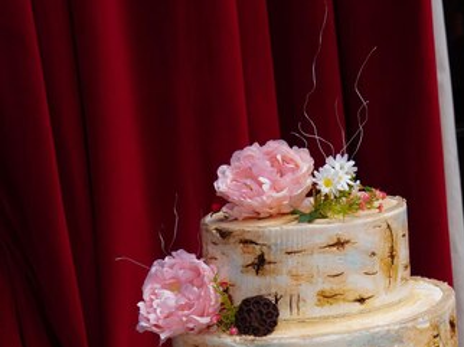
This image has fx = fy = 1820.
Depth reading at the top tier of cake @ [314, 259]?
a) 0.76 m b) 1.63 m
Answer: b) 1.63 m
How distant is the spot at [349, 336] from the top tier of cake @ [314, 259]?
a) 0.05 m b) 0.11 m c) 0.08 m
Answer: c) 0.08 m
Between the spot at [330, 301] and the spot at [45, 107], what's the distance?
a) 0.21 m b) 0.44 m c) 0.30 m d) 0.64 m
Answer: d) 0.64 m
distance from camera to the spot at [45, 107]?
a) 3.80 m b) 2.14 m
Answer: b) 2.14 m
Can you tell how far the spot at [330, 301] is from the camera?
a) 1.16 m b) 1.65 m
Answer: b) 1.65 m
